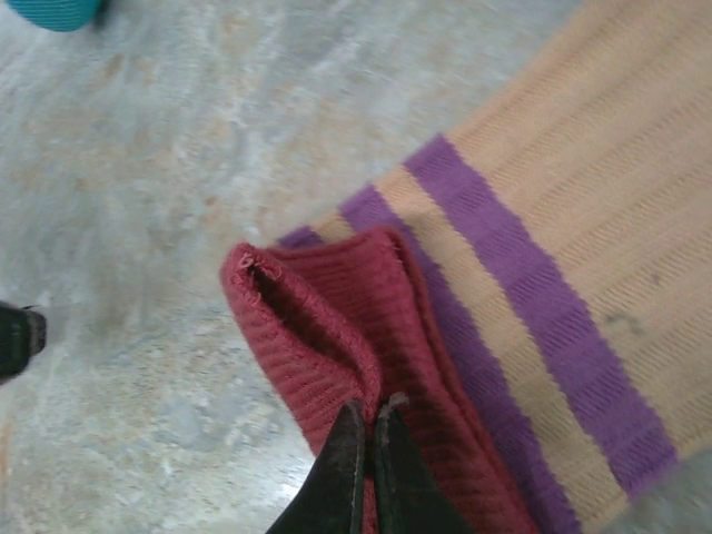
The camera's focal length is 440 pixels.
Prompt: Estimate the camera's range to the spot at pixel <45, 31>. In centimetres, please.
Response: 27 cm

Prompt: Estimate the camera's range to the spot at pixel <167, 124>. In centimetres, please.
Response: 19 cm

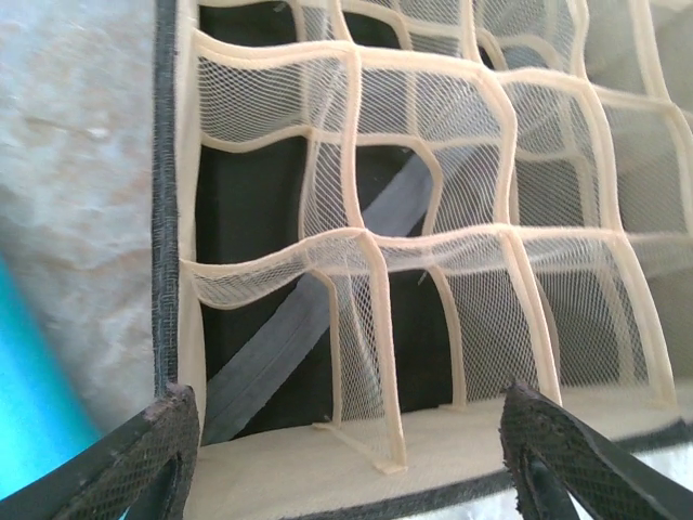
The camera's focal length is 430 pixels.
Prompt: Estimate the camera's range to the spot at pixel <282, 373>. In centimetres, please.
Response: 21 cm

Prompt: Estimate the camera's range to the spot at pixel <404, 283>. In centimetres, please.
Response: 24 cm

